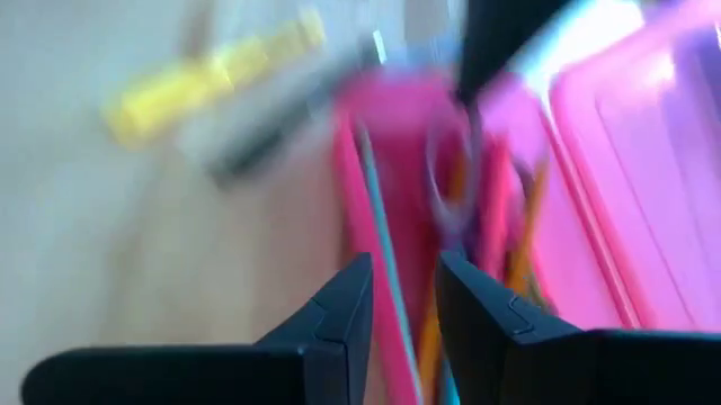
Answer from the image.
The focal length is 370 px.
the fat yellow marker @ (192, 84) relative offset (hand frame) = left by 4.1 in; up by 1.9 in; forward by 4.3 in
